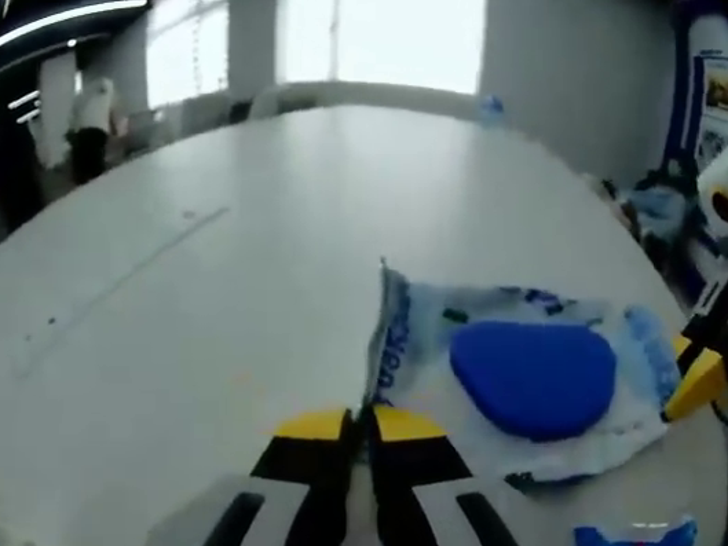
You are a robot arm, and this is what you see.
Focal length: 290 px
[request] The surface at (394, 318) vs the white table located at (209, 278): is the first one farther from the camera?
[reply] No.
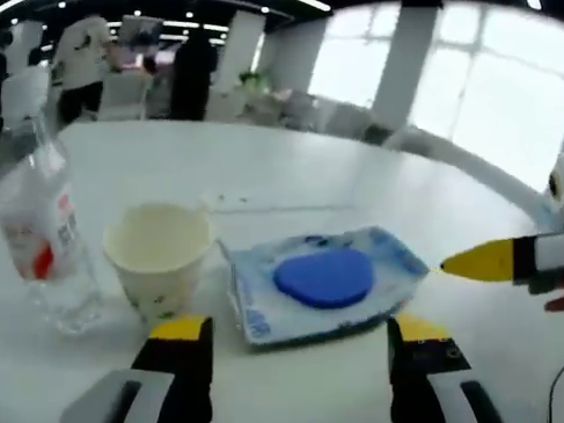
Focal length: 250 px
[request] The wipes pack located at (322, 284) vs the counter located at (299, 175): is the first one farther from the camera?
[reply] No.
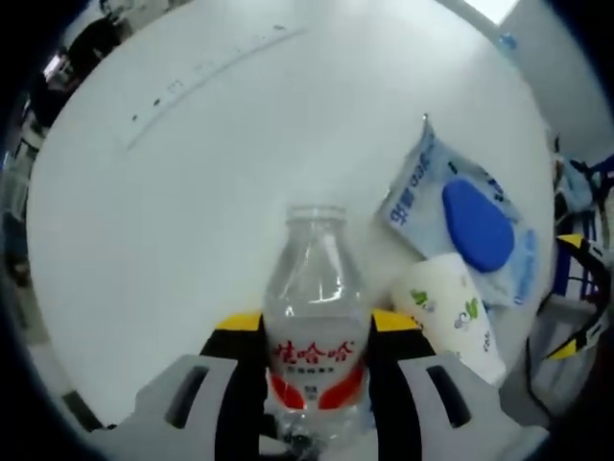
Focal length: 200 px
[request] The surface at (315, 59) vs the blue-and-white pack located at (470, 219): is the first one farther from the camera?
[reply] Yes.
